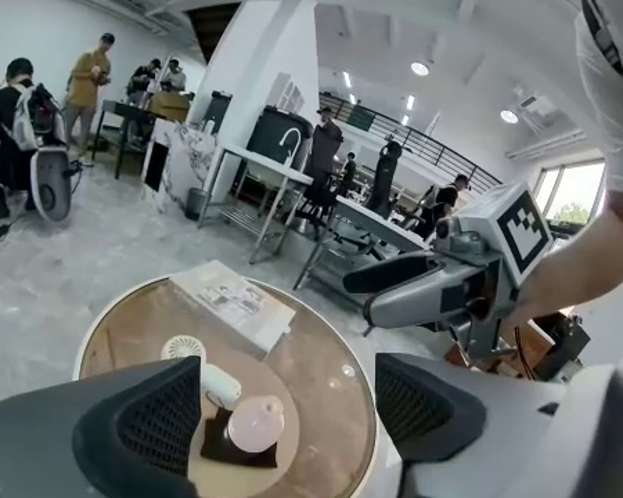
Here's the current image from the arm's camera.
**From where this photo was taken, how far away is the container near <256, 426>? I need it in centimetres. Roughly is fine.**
23 centimetres

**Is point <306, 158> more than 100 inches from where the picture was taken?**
No

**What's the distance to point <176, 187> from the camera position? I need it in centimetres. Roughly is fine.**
166 centimetres

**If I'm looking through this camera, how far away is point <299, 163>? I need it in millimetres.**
2081 millimetres

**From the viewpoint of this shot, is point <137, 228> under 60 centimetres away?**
No

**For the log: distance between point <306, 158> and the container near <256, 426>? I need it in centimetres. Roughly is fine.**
221 centimetres

